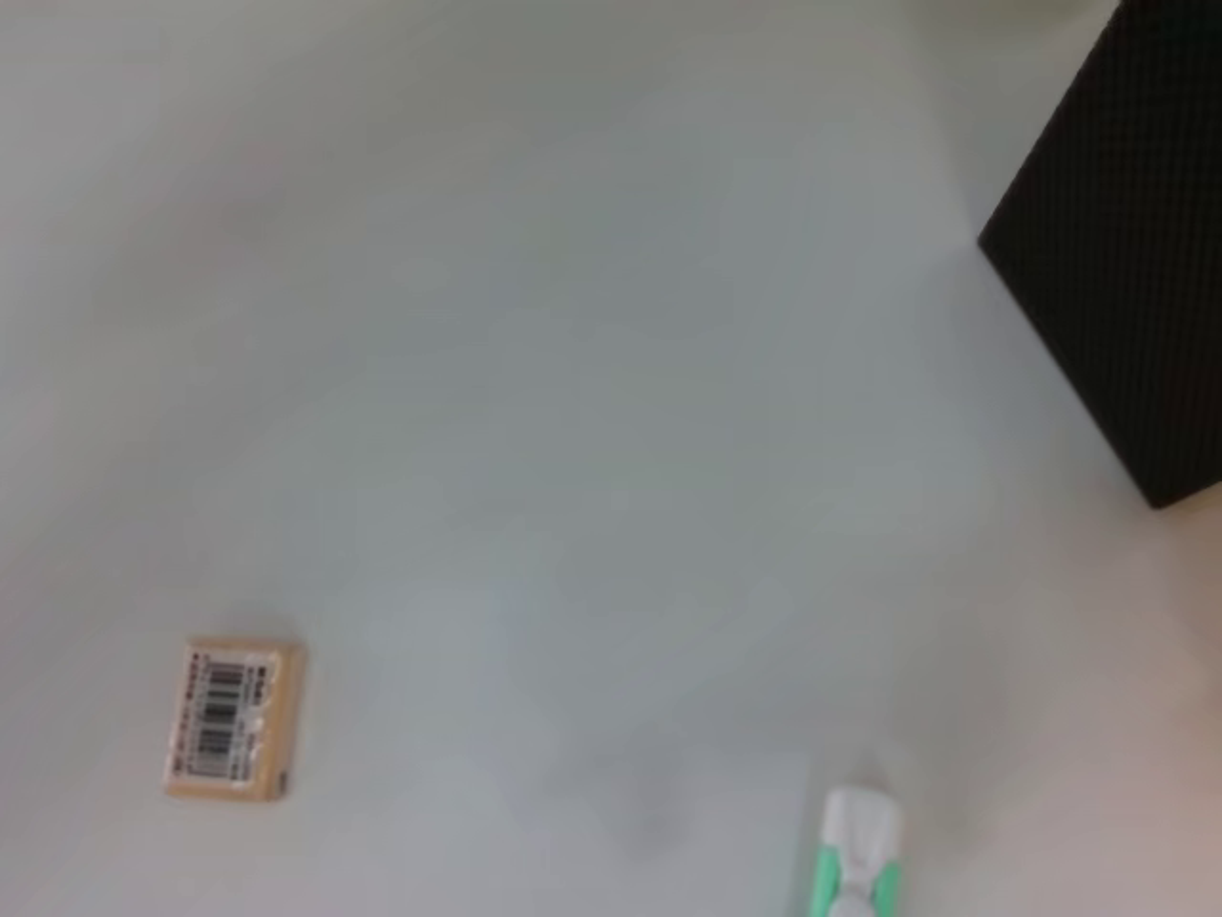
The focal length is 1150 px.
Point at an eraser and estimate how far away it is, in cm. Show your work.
Position in the image: (233, 719)
Edge pixels: (224, 798), (245, 639)
Span in the image = sqrt((245 - 224)^2 + (798 - 639)^2) = 160 px
True span ≈ 3.1 cm
Distance = focal length * true span / span in the image = 1150 * 3.1 / 160 = 22.3 cm
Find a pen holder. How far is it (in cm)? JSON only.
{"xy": [1127, 249], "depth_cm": 20.6}
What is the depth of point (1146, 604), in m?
0.241
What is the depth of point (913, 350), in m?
0.256
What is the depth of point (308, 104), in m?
0.277
